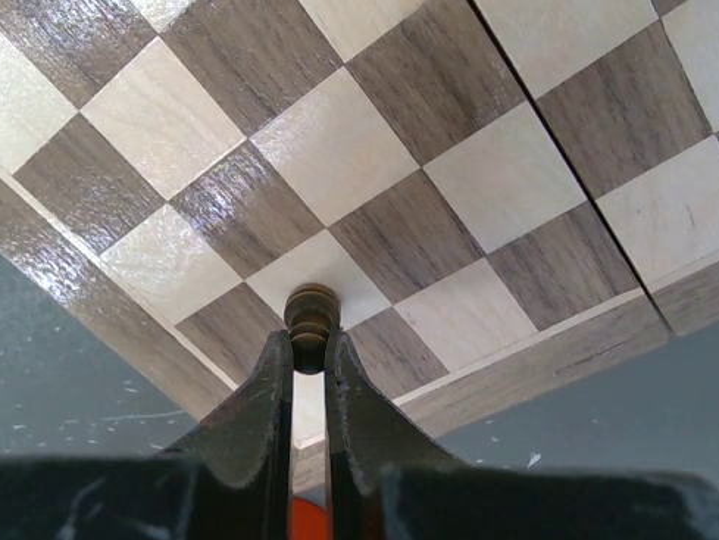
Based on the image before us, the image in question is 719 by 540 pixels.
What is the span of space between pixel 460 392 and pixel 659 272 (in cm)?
6.6

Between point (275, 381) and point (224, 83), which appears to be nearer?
point (275, 381)

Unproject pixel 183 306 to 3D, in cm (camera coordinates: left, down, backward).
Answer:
(5.3, 1.1, -16.9)

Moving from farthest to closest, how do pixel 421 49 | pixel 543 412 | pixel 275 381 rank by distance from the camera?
pixel 543 412 → pixel 421 49 → pixel 275 381

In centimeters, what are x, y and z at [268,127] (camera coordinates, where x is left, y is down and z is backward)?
(2.2, -3.4, -13.7)

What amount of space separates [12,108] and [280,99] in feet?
0.22

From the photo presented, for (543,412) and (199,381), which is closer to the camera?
(199,381)

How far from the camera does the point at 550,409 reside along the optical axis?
0.718 ft

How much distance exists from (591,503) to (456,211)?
0.12 metres

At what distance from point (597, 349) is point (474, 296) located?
1.61 inches

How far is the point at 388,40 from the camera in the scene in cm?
12.5

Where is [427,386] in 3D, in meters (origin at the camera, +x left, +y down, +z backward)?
(-0.021, 0.036, -0.181)

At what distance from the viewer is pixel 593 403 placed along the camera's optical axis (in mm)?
215

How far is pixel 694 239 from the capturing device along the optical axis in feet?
0.49

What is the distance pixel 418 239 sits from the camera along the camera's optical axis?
5.98 inches

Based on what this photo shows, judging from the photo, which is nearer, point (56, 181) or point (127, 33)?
point (127, 33)

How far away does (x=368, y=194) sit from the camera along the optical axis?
0.478 ft

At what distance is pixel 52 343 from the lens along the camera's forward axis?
0.21 metres

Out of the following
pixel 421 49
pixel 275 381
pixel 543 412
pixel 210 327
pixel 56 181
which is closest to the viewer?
pixel 275 381

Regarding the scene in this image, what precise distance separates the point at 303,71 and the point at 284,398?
2.88 inches

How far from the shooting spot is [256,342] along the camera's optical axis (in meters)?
0.17

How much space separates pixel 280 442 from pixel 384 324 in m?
0.09

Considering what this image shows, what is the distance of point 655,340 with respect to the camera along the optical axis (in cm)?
16.6
